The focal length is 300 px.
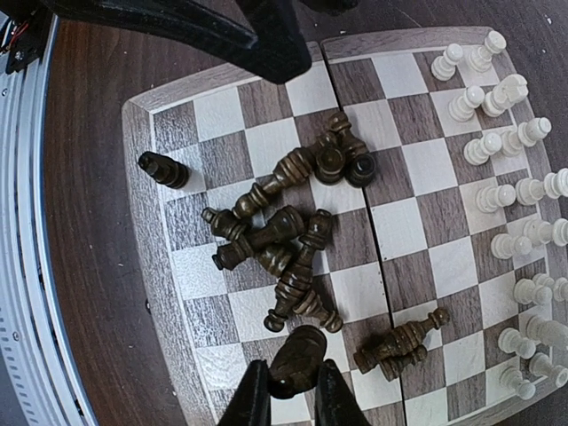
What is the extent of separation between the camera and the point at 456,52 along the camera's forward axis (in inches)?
5.54

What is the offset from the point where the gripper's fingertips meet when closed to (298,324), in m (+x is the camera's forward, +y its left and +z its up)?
(0.070, -0.004, -0.009)

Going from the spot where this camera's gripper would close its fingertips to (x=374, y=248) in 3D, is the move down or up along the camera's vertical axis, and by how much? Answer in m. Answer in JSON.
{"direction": "up", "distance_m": 0.033}

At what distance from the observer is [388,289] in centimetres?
15.9

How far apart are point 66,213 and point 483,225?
312mm

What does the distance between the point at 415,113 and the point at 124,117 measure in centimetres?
19.3

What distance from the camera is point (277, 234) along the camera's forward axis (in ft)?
0.49

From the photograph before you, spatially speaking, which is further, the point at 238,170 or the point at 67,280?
the point at 67,280

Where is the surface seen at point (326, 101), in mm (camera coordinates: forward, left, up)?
(171, -22, 65)

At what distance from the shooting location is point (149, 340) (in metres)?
0.19

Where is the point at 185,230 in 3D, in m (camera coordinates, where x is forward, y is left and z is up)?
(0.172, 0.061, -0.012)

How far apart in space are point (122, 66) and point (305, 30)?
0.522ft

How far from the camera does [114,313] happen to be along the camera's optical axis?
0.650 ft

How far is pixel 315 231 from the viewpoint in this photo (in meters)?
0.15

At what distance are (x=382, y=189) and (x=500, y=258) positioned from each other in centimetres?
8.7

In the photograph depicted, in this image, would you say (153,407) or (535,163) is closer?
(535,163)

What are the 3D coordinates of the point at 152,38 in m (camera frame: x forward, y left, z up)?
(0.215, 0.119, 0.150)

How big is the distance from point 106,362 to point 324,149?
9.20 inches

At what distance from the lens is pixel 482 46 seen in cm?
15.0

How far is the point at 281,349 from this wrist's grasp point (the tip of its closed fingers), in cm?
0.9

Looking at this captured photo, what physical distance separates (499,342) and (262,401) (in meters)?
0.17

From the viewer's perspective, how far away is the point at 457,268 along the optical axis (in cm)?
15.6

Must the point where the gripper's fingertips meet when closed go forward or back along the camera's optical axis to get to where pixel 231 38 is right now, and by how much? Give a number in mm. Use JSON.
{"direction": "back", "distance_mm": 22}

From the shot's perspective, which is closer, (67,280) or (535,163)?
(535,163)

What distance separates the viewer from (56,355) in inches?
7.87
